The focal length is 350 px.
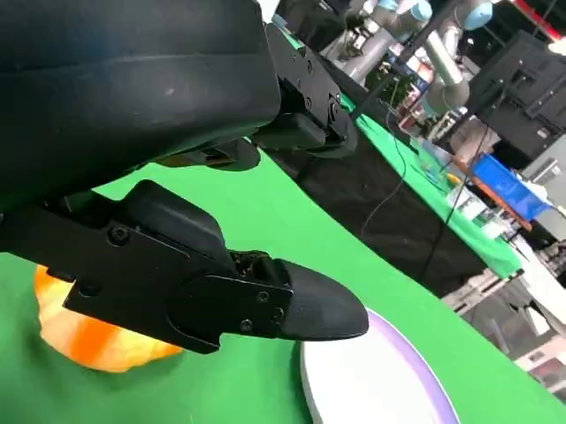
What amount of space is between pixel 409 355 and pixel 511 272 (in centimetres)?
80.2

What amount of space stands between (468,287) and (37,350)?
1130 millimetres

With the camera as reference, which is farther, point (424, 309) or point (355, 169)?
point (355, 169)

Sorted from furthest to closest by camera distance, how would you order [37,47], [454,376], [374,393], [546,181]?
[546,181] > [454,376] > [374,393] > [37,47]

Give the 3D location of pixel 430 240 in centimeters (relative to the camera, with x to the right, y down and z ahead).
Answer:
(42.6, 8.2, 103.9)

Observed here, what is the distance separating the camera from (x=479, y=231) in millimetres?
1001

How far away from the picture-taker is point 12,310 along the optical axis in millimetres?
195

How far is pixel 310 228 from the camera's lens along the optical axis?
1.699ft

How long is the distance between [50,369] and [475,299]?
1154mm

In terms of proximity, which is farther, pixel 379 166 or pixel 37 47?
pixel 379 166

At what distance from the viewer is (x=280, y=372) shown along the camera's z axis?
284mm

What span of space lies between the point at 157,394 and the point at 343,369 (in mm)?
180

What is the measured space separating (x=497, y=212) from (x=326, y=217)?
0.751 m

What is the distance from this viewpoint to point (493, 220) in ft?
3.420

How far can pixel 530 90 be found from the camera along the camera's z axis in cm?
205.9

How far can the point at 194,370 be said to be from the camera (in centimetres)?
23.7

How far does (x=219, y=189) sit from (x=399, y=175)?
0.681 meters

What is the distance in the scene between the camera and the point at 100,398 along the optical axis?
0.622 ft

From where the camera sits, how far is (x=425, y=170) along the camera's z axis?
1136mm

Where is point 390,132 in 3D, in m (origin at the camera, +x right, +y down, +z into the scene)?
(0.346, -0.273, 1.175)

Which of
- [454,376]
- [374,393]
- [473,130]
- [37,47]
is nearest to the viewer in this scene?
[37,47]

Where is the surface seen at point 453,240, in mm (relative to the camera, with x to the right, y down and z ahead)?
(488, 81, 1024)

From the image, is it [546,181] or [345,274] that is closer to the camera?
[345,274]
